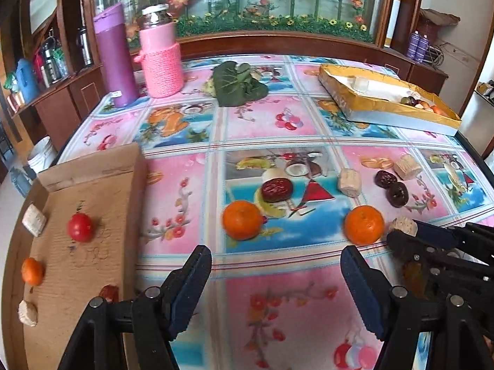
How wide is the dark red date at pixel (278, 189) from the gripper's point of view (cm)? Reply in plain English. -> The width of the dark red date at pixel (278, 189) is 3.1 centimeters.
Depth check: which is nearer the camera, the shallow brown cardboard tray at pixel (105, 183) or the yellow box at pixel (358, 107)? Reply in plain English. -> From the camera's viewpoint, the closer of the shallow brown cardboard tray at pixel (105, 183) and the yellow box at pixel (358, 107) is the shallow brown cardboard tray.
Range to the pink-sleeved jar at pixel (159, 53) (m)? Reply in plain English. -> The pink-sleeved jar at pixel (159, 53) has a depth from the camera of 0.281 meters.
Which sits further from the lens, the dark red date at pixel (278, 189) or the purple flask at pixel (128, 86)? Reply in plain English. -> Depth comparison of the purple flask at pixel (128, 86) and the dark red date at pixel (278, 189): the farther is the purple flask.
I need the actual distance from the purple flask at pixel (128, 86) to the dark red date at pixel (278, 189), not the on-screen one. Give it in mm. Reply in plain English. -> Measured in 3D, the distance from the purple flask at pixel (128, 86) to the dark red date at pixel (278, 189) is 387 millimeters.
